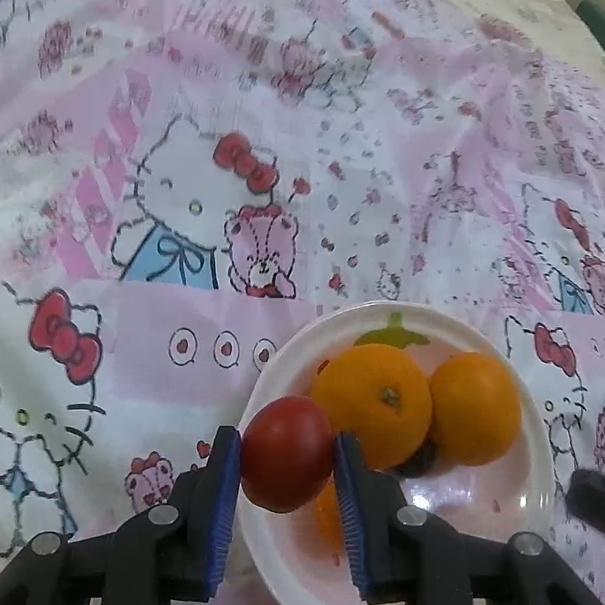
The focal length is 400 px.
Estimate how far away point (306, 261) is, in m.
0.23
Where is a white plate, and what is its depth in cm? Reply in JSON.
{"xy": [533, 443], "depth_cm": 21.4}
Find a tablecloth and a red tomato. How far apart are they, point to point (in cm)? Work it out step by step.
Tablecloth: pixel (219, 123), depth ~ 24.8 cm
Red tomato: pixel (287, 453), depth ~ 11.6 cm
Offset across the image ~ 19.5 cm
Depth offset = 24.8 - 11.6 = 13.2 cm
Distance = sqrt(offset across the image**2 + depth offset**2) = sqrt(19.5**2 + 13.2**2) = 23.5 cm
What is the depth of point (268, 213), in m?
0.23
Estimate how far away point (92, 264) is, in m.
0.19
